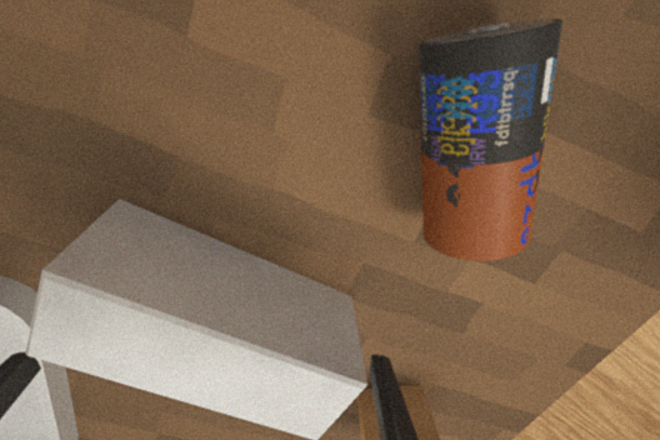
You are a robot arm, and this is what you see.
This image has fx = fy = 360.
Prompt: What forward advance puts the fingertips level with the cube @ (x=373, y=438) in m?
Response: 0.02 m

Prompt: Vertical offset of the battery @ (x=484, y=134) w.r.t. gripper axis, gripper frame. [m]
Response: up 0.07 m

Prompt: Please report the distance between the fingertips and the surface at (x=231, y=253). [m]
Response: 0.04 m

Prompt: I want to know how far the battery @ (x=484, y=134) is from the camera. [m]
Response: 0.09 m

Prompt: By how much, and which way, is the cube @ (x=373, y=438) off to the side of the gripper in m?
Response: right 0.06 m

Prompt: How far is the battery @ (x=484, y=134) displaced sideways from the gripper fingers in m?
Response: right 0.08 m

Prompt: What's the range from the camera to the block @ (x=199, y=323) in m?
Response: 0.10 m

